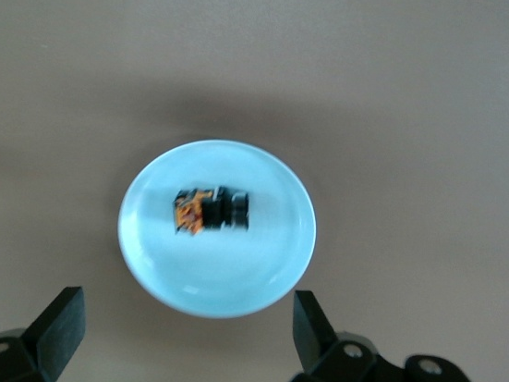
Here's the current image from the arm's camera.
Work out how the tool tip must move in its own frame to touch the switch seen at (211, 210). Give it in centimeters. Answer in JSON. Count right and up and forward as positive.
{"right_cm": 0.8, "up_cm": 0.5, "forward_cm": 15.3}

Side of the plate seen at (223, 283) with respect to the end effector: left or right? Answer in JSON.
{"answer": "right"}

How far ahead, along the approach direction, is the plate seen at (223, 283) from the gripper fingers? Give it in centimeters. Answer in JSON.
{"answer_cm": 19.2}

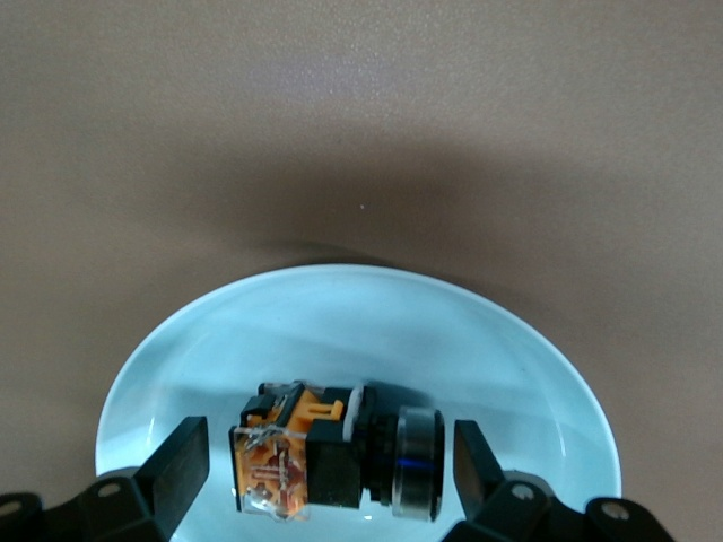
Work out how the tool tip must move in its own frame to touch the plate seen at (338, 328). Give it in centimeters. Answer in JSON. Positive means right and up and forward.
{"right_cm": 0.2, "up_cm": 4.3, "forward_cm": -1.2}

